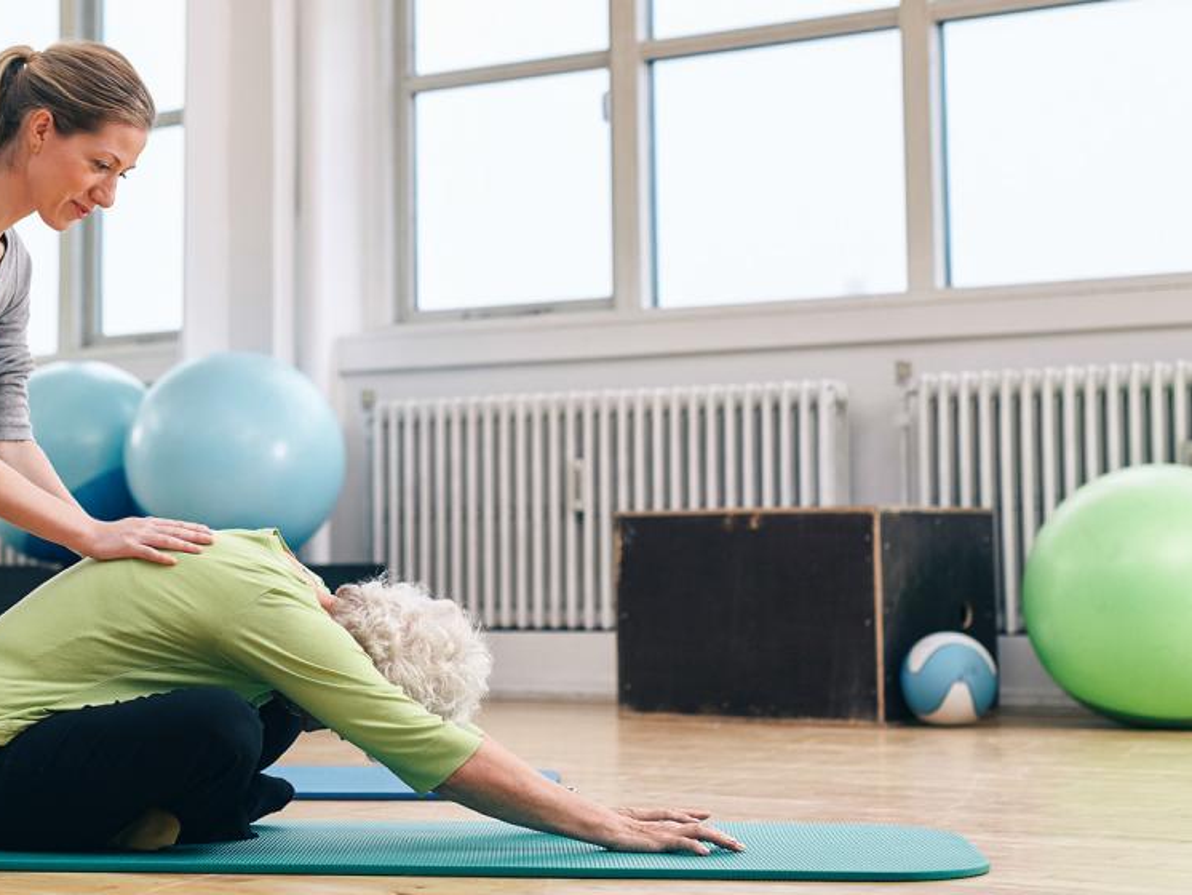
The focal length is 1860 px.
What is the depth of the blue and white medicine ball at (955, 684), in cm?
425.0
